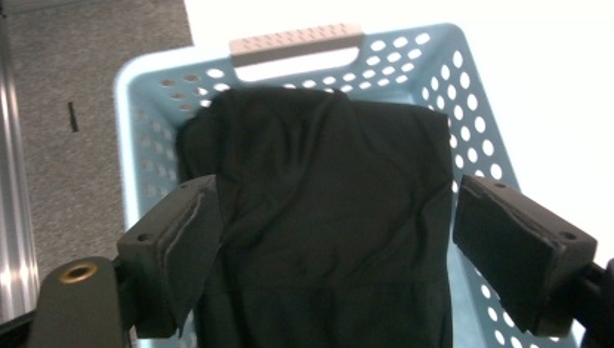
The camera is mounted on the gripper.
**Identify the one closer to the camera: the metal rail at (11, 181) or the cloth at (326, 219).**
the cloth

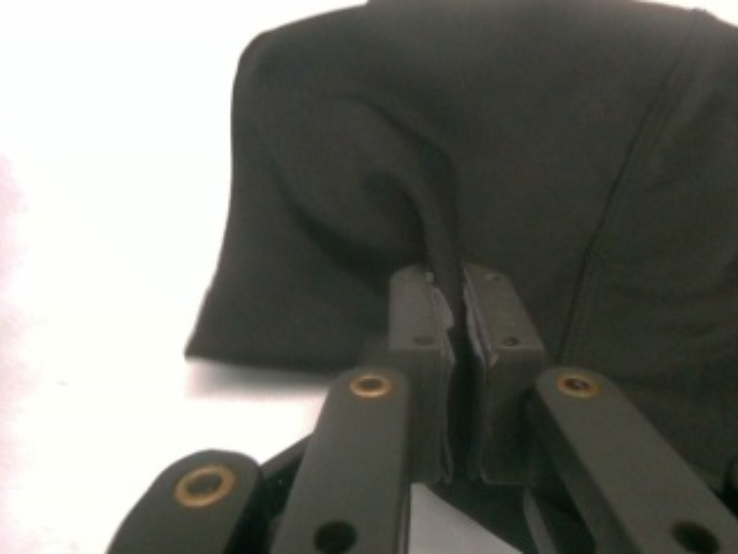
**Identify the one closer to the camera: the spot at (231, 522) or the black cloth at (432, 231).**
the spot at (231, 522)

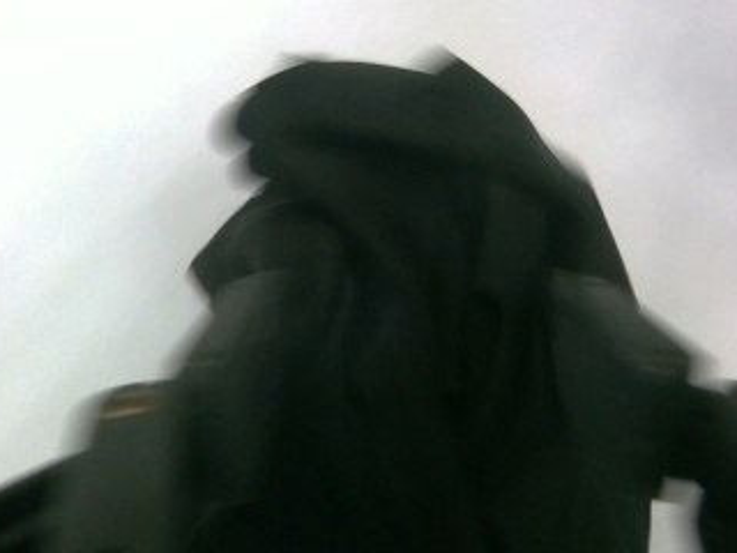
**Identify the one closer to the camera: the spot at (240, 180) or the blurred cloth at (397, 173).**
the blurred cloth at (397, 173)

